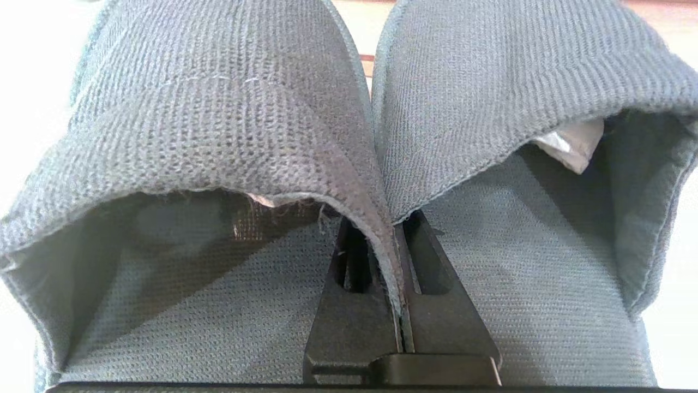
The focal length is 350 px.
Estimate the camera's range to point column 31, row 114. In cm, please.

Point column 31, row 114 sits about 57.9 cm away.

